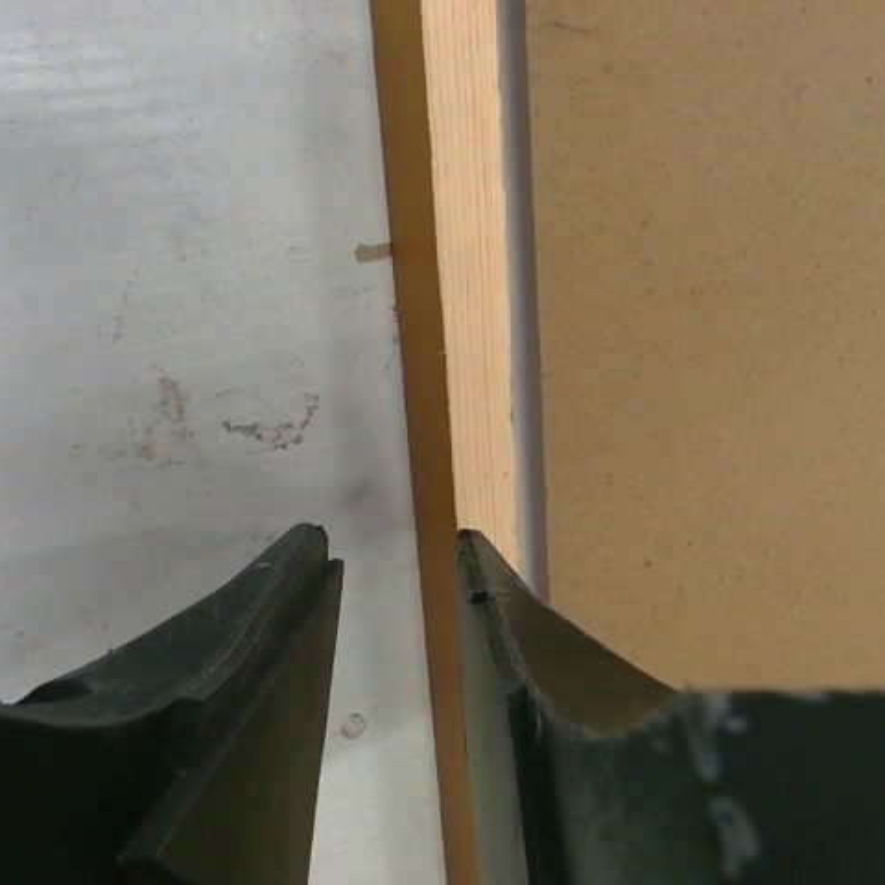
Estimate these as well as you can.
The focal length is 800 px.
Input: How should I move, left or right, to get my gripper in line with the plain brown backing board at (869,192)?
Output: right
Input: What is the depth gap between the gripper fingertips and the plain brown backing board at (869,192), along the approach direction only? Measure in inches.
Output: 3.6
